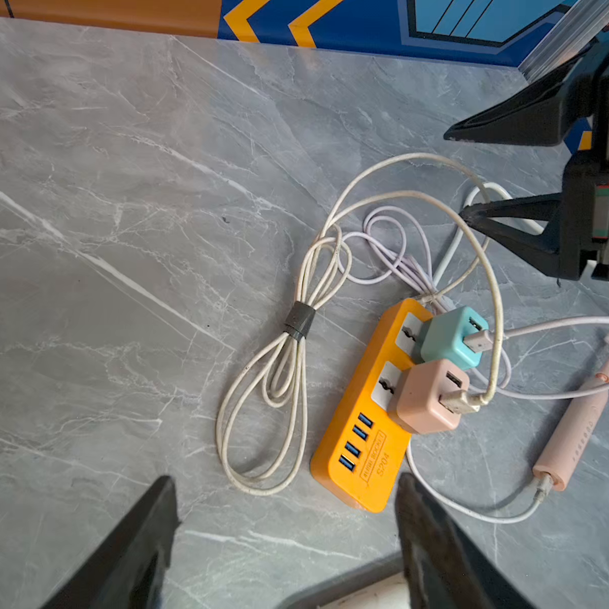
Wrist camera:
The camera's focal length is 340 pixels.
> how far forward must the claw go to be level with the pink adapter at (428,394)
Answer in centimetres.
11.1
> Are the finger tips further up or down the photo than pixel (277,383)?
down
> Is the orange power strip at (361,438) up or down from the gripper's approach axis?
down
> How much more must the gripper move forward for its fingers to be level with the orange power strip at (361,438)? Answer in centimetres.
11.2
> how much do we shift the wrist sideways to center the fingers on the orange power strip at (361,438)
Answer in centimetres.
5.2 to the right
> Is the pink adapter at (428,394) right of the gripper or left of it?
right
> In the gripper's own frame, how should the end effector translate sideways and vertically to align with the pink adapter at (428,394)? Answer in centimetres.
9.2 to the right, then 6.5 down
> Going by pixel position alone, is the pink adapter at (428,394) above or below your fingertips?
above
